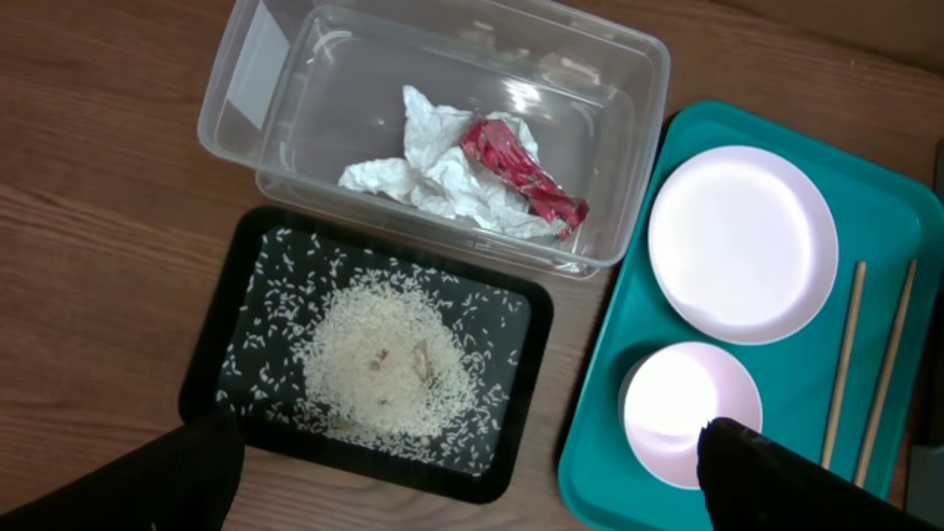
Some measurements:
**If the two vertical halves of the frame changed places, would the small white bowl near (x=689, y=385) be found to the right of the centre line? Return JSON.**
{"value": "no"}

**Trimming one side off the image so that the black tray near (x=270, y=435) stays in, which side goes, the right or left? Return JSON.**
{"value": "right"}

